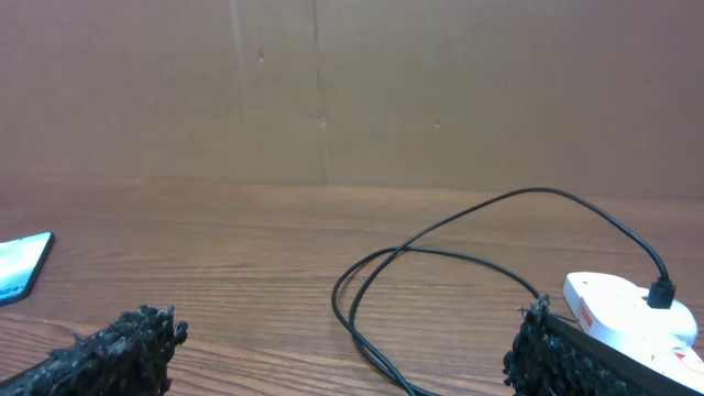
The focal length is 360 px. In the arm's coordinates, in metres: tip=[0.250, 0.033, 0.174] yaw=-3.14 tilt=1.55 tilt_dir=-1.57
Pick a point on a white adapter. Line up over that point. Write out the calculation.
White adapter: pixel (651, 333)
Where the gripper would land: below the image
Error right in the image ≈ 0.211 m
Error up in the image ≈ 0.116 m
Image right, in the arm's axes = (cos(yaw), sin(yaw)) = (cos(-3.14), sin(-3.14)) = (-1.000, -0.002)
Image up, in the arm's axes = (-sin(yaw), cos(yaw)) = (0.002, -1.000)
Move = error right · image right + error up · image up = 0.211 · (-1.000, -0.002) + 0.116 · (0.002, -1.000) = (-0.211, -0.116) m
New position = tip + move = (0.250, 0.033) + (-0.211, -0.116) = (0.039, -0.083) m
Length of the move = √((-0.211)² + (-0.116)²) = 0.241 m
Already lined up (within 0.02 m)? 0.241 ≥ 0.02, so no
